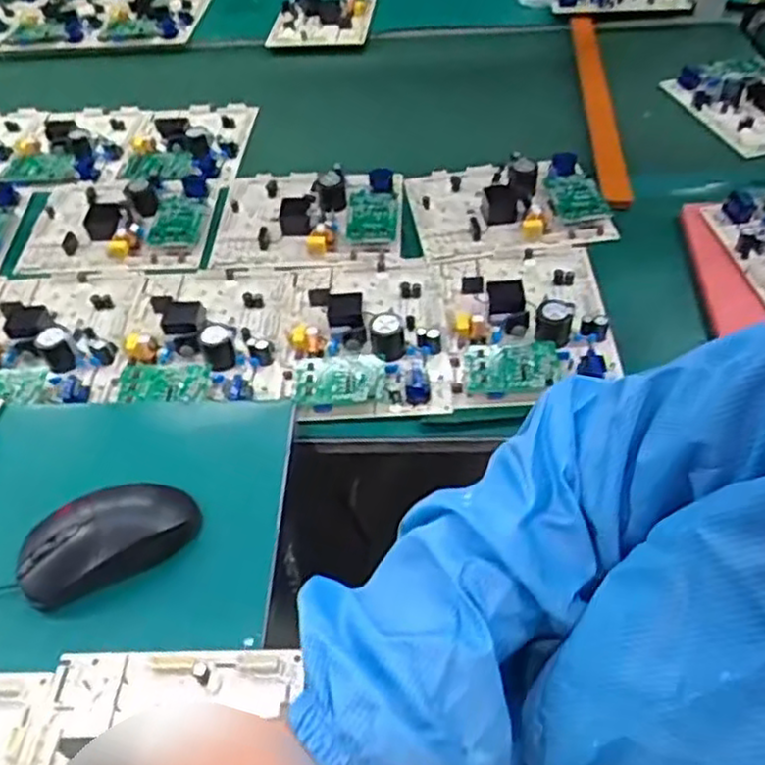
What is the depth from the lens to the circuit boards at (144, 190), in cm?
80.9
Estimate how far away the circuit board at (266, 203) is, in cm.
73.5
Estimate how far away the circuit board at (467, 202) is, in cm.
73.4
